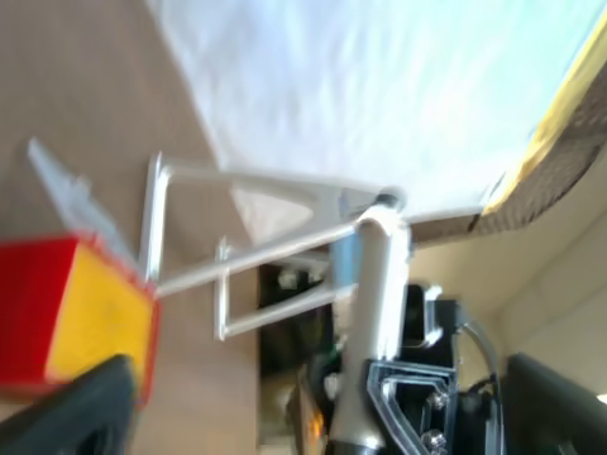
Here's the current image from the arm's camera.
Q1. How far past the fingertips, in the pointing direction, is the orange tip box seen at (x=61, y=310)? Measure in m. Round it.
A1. Close to 0.10 m.

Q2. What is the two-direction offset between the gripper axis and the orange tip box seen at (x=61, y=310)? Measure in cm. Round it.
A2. Go 14 cm to the left and 6 cm down.

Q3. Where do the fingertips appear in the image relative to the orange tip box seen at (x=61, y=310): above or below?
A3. In the image, the fingertips are below the orange tip box seen at (x=61, y=310).

